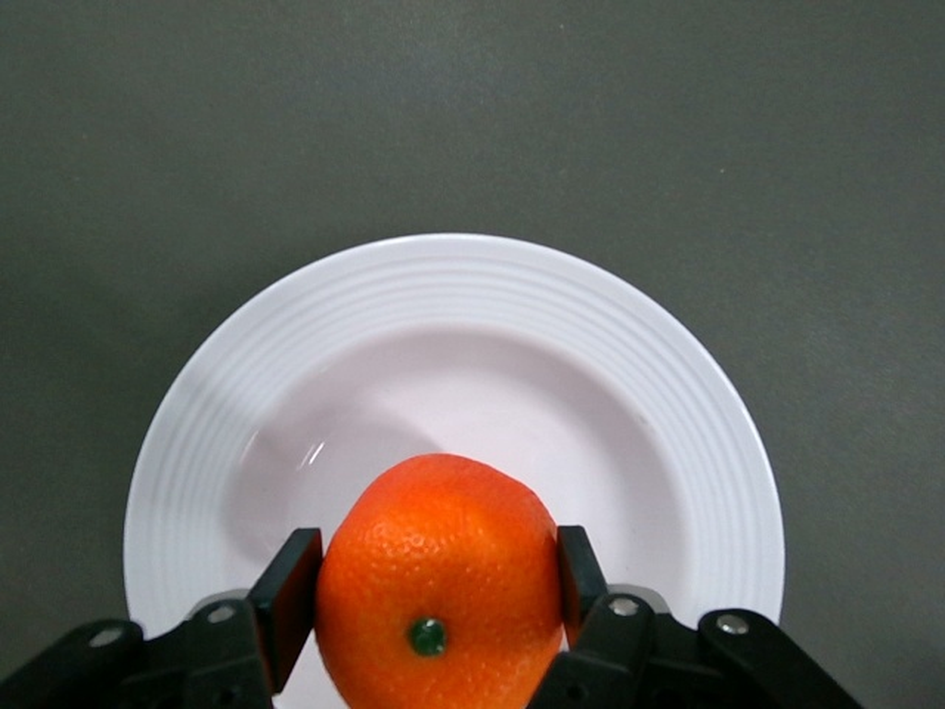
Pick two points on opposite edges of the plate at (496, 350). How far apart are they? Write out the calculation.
True span ≈ 20.5 cm
Edges: (147, 437), (754, 426)
Span in pixels = √((754 - 147)² + (437 - 426)²) = 607 px
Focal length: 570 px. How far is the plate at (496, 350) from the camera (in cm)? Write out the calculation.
Distance = focal length × true span / span in pixels = 570 × 20.5 / 607 = 19.3 cm
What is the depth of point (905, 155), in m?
0.21
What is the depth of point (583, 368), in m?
0.20
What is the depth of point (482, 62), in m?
0.21
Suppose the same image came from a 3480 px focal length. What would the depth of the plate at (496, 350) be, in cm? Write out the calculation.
Distance = focal length × true span / span in pixels = 3480 × 20.5 / 607 = 117.5 cm
